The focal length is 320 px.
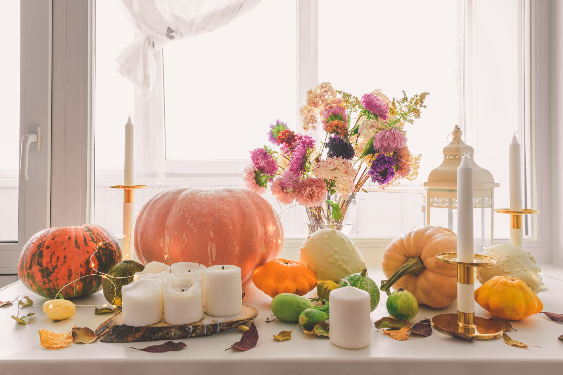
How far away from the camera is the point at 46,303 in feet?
2.33

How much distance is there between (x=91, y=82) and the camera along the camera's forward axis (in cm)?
128

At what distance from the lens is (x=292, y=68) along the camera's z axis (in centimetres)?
138

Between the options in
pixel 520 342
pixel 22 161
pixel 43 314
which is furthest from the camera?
pixel 22 161

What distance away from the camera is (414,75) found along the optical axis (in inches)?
54.2

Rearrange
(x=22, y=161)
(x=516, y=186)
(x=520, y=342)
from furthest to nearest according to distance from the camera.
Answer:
(x=22, y=161), (x=516, y=186), (x=520, y=342)

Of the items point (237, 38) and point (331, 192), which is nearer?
point (331, 192)

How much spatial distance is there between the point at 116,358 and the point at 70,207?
3.10 feet

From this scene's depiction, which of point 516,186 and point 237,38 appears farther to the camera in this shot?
point 237,38

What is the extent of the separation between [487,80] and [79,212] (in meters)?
1.79

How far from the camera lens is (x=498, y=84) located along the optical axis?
1373 millimetres

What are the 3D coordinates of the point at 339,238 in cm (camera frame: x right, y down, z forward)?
(16, 14, 87)

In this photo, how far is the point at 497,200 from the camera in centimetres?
138

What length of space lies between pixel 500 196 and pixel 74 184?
1784 millimetres

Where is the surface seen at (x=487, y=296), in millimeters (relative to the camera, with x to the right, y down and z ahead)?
(447, 237, 689)

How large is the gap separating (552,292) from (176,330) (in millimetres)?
1043

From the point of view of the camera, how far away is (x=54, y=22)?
1254mm

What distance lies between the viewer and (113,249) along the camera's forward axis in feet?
2.85

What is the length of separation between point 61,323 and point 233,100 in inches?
39.2

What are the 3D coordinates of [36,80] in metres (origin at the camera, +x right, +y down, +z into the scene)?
(-0.95, -0.42, 1.23)

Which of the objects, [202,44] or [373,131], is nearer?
[373,131]

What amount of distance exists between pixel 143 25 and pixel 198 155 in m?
0.52

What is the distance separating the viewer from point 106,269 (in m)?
0.84
